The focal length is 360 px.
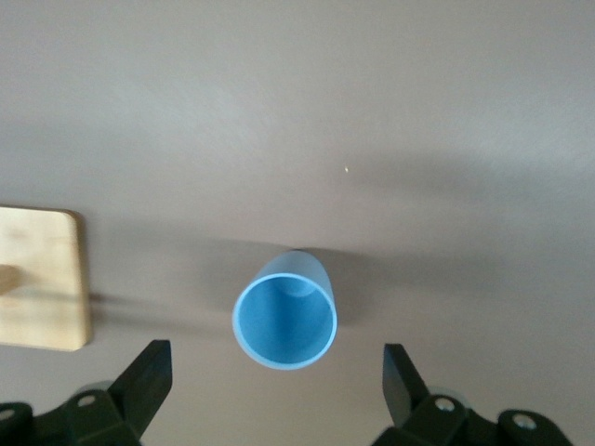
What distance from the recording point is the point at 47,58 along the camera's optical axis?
34.4 centimetres

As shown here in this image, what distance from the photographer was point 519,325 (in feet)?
1.213

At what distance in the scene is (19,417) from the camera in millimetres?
99

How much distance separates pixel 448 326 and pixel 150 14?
0.422m

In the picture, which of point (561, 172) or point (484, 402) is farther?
point (484, 402)

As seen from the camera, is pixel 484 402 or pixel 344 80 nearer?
pixel 344 80

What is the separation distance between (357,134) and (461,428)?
28.1cm

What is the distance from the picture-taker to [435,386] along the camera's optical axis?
0.393 m

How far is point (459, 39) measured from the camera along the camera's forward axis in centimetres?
31.4

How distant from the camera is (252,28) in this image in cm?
32.4

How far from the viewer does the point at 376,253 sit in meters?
0.364

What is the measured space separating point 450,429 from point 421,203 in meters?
0.276

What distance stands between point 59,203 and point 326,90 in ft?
0.978

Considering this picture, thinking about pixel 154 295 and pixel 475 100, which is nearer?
pixel 475 100

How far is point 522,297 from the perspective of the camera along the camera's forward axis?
363mm

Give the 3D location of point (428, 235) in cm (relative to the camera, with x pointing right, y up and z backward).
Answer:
(12.6, -0.8, -35.5)

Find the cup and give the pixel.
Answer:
[284,321]

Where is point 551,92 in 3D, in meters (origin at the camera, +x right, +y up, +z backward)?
(0.224, 0.120, -0.318)
